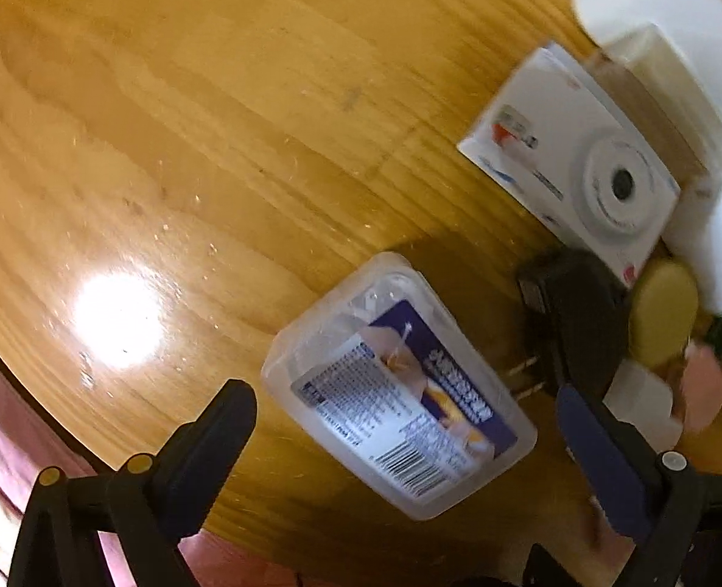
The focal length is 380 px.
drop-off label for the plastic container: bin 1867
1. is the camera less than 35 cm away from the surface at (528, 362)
Yes.
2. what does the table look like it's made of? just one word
wood
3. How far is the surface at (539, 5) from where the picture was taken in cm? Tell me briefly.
The camera is separated from the surface at (539, 5) by 11.6 cm.
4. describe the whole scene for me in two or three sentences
a gripper is looking down at a shiny wooden table, with a see-through plastic container sitting between its dark fingers. on the right there's a white box with a camera-like picture on it, a black plug and a bunch of other small things. some pink fabric shows at the bottom left, and a bright light reflects off the tabletop.
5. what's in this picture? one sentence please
a clear plastic container with a purple and white label sits on a wooden table between two dark gripper fingers, with a white box and other small items off to the right.
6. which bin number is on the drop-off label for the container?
the label says bin 1867.
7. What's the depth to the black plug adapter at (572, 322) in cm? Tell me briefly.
The distance between the lens and the black plug adapter at (572, 322) is 12.5 cm.
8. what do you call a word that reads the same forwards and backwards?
a palindrome
